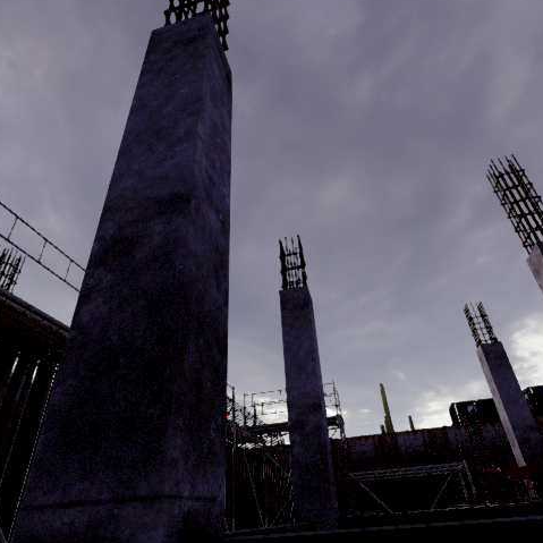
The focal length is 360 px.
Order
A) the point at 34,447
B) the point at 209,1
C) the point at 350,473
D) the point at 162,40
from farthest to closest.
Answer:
1. the point at 350,473
2. the point at 34,447
3. the point at 209,1
4. the point at 162,40

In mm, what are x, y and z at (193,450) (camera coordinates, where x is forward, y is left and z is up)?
(1550, 341, -782)

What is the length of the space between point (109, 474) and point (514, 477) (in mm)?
8417

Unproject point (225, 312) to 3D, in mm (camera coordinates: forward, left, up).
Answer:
(2304, 295, -264)

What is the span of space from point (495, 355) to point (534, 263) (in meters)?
4.64

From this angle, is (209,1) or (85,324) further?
(209,1)

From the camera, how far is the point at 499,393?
32.2 feet

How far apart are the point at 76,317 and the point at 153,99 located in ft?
6.22

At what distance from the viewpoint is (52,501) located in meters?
1.37

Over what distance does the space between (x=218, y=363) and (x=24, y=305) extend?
17.8 feet

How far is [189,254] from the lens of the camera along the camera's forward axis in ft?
6.41

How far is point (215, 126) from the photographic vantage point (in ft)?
9.78

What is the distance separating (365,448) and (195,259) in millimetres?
32207

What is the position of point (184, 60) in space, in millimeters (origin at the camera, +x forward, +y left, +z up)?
(3157, 726, 1750)

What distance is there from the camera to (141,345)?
1.66 meters

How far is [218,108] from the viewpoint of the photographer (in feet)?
10.4

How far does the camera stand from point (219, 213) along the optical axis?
260 cm

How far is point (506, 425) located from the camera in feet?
31.6

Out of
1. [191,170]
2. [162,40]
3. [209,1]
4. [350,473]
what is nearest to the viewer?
[191,170]

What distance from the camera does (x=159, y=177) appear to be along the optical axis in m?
2.34

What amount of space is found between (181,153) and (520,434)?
36.3 feet

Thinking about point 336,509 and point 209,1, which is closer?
point 209,1

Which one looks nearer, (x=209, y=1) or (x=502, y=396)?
(x=209, y=1)
